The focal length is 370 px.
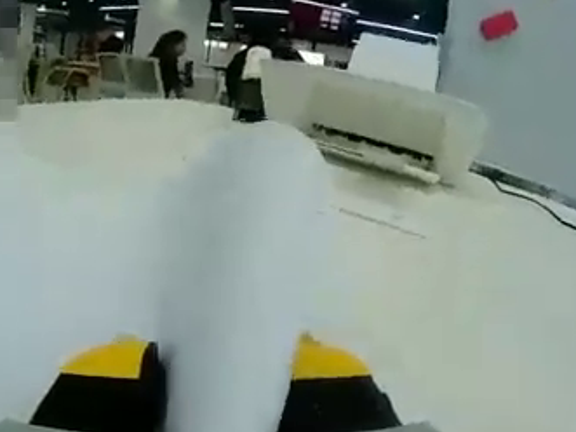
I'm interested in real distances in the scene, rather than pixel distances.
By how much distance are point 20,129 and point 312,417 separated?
52.1 cm

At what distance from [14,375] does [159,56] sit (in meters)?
3.021

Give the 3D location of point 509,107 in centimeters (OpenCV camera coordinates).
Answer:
(58.6, -25.4, 79.5)

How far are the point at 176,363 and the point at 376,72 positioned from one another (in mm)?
869

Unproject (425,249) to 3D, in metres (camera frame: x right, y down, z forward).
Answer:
(0.124, 0.032, 0.312)

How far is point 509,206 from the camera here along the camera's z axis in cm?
57.1

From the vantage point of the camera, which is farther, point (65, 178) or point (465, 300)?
point (65, 178)

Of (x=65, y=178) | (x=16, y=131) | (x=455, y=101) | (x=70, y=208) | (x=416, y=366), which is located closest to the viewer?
(x=416, y=366)

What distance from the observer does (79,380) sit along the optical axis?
2.98 inches

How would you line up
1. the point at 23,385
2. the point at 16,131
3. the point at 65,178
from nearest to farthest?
the point at 23,385 → the point at 65,178 → the point at 16,131

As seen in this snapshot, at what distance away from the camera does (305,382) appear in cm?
8.9

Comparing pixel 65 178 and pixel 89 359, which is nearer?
pixel 89 359

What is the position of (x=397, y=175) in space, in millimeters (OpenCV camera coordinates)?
(186, -65, 598)

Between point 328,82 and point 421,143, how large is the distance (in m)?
0.198

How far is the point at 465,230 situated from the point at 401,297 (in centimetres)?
21.1

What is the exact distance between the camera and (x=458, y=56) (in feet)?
2.632

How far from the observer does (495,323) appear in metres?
0.213

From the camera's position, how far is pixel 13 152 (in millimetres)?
312

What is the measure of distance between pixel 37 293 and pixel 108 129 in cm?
41.1

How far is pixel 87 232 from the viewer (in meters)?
0.211

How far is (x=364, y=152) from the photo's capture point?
2.094ft

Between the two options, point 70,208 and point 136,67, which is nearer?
point 70,208

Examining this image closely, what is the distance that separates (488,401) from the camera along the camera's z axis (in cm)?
14.3
